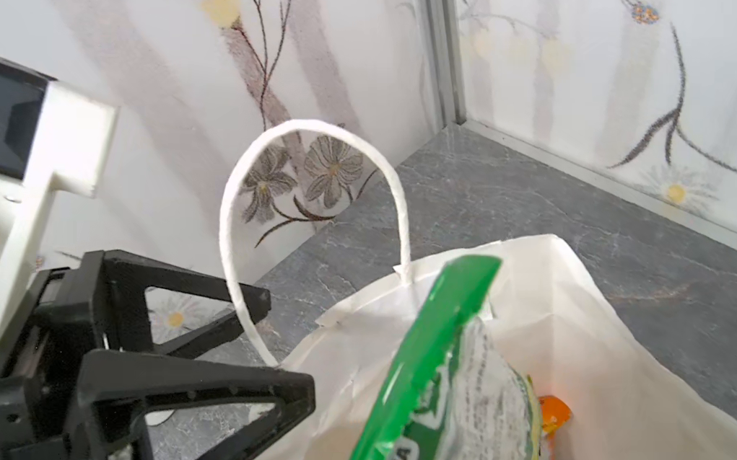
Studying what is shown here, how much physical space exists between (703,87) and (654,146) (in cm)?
7.9

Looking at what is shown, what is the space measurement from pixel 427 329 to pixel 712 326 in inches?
18.43

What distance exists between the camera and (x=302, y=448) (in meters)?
0.23

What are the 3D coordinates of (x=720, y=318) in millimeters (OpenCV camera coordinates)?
(311, 76, 463)

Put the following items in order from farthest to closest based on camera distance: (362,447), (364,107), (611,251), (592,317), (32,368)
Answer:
(364,107)
(611,251)
(592,317)
(32,368)
(362,447)

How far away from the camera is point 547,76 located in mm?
622

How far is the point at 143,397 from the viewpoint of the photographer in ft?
0.46

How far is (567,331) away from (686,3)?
35.5 cm

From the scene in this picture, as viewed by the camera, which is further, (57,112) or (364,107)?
(364,107)

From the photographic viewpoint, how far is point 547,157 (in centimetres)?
65.7

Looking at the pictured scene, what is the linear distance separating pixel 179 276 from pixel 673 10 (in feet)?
1.59

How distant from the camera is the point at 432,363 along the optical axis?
9.6cm

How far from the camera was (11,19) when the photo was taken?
15.55 inches

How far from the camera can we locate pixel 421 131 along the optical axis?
764 millimetres

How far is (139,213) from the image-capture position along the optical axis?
21.01 inches

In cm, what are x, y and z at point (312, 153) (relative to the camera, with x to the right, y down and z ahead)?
(-7.6, -9.4, 65.7)

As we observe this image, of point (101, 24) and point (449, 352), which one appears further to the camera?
point (101, 24)

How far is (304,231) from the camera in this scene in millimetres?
706

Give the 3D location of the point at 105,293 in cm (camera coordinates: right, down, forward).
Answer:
(-11.8, 2.7, 20.9)

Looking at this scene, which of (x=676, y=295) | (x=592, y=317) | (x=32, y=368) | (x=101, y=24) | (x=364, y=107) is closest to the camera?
(x=32, y=368)

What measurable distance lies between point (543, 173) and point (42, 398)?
59.2 cm

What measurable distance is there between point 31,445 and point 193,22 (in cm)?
44.7

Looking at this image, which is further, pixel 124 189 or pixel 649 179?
pixel 649 179
